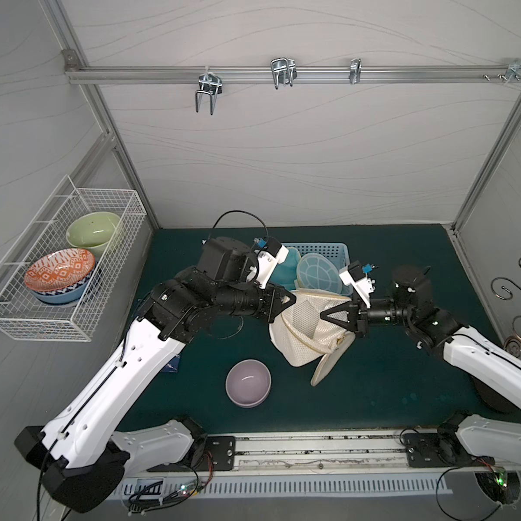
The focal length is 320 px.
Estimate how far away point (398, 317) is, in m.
0.634
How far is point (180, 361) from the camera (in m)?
0.892
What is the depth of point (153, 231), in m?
1.236
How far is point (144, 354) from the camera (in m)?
0.407
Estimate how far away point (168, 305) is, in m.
0.432
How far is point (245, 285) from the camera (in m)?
0.549
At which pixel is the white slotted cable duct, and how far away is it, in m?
(262, 485), 0.715 m
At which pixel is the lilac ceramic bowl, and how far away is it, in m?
(248, 381), 0.848 m
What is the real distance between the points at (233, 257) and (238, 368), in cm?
45.7
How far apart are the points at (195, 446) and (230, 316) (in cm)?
33.7
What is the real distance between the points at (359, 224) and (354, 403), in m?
0.684
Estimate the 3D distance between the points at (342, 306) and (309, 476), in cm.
41.2
